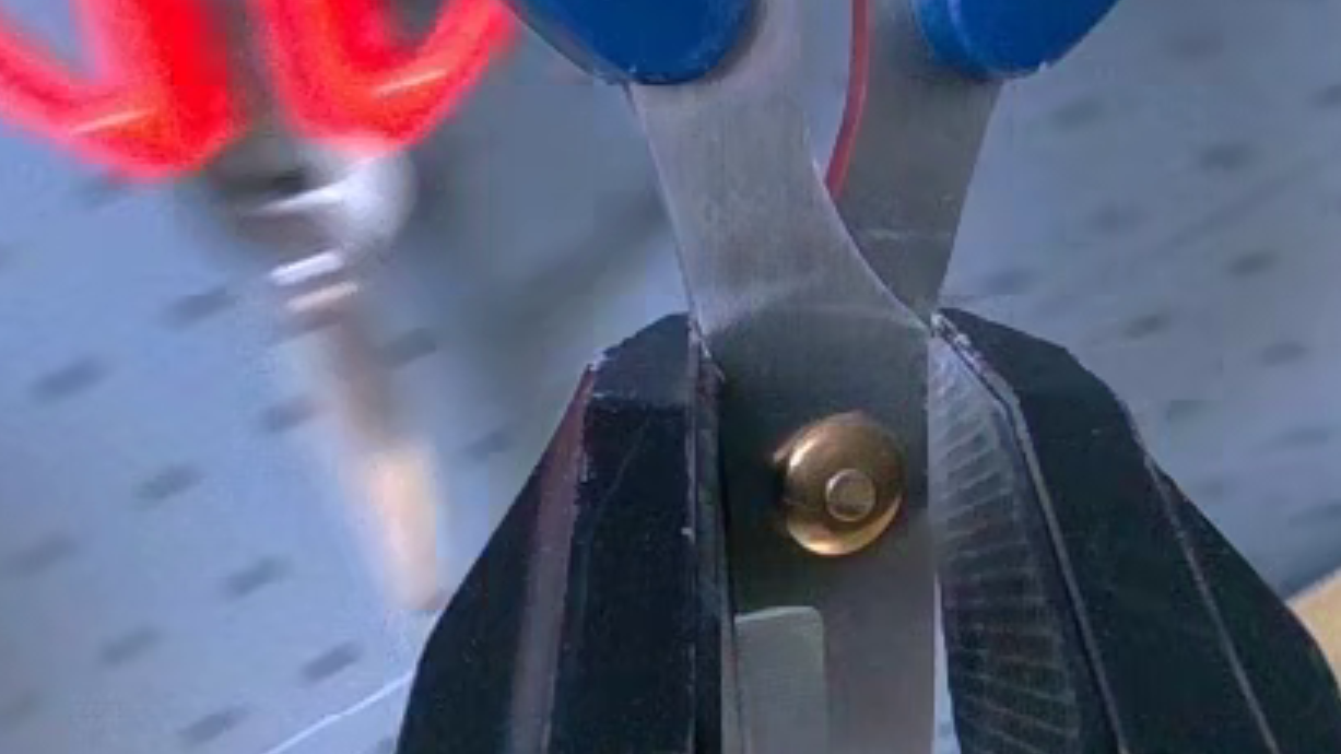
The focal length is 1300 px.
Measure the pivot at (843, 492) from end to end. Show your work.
Physical span ≈ 1.1 cm
Endpoints: (838, 415), (848, 552)
Span in the image = √((848 - 838)² + (552 - 415)²) = 137 px
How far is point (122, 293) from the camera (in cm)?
19.1
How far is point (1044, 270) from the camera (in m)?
0.238
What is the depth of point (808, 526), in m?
0.095
